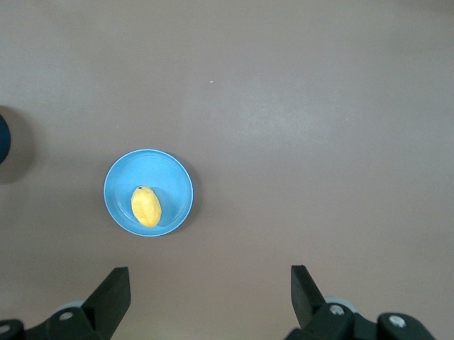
fingertip distance (the yellow potato at pixel column 145, row 205):
0.433 meters.
